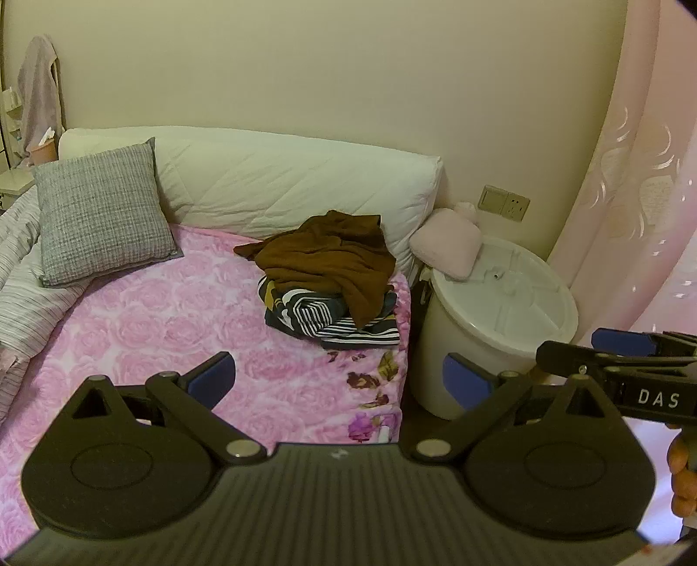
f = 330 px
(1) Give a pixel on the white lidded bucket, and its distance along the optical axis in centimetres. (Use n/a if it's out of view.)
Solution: (x=501, y=314), 77.6 centimetres
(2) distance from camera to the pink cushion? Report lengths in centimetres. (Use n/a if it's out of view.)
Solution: The pink cushion sits 85.4 centimetres from the camera.
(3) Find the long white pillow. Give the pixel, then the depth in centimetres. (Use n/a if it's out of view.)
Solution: (x=305, y=187), 85.4 centimetres
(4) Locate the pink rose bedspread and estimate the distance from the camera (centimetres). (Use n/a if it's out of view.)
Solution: (x=174, y=322), 68.6 centimetres
